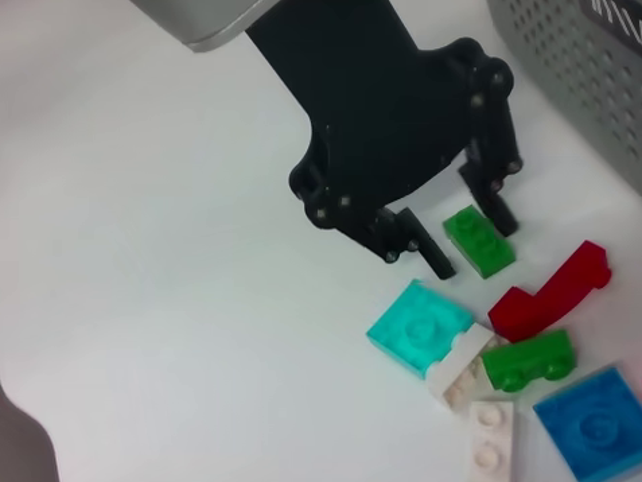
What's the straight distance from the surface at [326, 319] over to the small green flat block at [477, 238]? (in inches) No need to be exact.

about 3 inches

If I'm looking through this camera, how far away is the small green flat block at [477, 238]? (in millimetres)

about 350 millimetres

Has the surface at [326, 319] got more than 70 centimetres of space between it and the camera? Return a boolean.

false

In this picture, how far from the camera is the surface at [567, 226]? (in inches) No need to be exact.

about 14 inches

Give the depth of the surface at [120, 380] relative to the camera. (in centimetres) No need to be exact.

about 39 centimetres

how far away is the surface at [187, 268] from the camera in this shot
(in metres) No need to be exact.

about 0.42 metres

